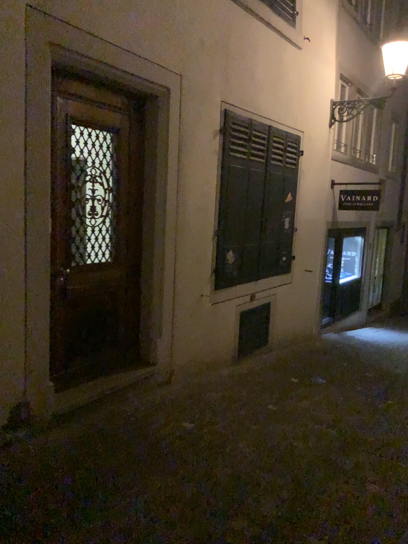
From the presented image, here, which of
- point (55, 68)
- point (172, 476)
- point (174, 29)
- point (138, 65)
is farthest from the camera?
point (174, 29)

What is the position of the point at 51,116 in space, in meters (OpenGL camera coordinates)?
(-1.05, 1.03, -3.12)

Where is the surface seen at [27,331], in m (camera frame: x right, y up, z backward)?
(-1.23, -0.46, -3.15)

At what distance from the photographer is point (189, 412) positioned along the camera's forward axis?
396 cm

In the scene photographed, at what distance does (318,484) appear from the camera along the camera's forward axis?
9.84ft

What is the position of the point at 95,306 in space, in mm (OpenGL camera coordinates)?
(-963, -358, -4043)

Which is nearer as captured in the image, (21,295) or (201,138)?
(21,295)

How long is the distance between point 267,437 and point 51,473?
66.7 inches

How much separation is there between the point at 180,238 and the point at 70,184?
135 centimetres

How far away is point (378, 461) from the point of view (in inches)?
134

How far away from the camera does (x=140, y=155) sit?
421 centimetres

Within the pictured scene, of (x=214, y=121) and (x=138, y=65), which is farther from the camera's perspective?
(x=214, y=121)

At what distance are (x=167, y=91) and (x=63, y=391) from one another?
111 inches

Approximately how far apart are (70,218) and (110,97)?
3.69ft

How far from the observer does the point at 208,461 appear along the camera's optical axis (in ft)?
10.4

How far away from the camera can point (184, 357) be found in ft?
16.0

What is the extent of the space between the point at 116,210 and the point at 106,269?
554 millimetres

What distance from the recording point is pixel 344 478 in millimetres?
3119

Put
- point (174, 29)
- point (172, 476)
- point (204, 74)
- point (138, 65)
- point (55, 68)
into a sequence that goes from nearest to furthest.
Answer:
point (172, 476), point (55, 68), point (138, 65), point (174, 29), point (204, 74)

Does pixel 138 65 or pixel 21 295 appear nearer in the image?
pixel 21 295

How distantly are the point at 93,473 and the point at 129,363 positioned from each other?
62.8 inches

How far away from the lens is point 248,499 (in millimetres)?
2738

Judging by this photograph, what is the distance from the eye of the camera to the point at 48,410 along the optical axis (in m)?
3.41
